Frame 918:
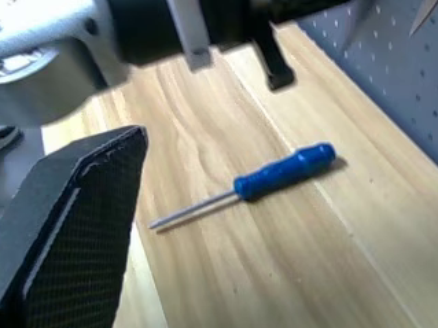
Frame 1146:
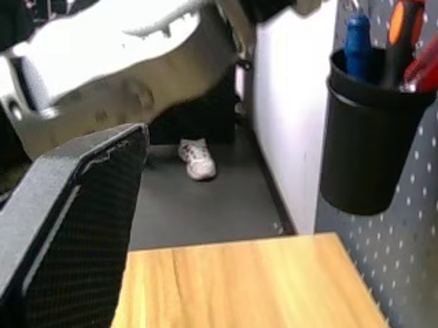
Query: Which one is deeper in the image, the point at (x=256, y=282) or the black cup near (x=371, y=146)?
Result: the point at (x=256, y=282)
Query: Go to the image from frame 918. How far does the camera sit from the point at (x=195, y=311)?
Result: 35.1 cm
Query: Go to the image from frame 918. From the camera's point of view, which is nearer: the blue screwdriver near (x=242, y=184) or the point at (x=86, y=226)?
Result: the point at (x=86, y=226)
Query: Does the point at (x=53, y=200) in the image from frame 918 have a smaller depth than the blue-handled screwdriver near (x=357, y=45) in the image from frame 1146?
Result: yep
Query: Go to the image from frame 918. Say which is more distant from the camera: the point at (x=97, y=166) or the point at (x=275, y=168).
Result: the point at (x=275, y=168)
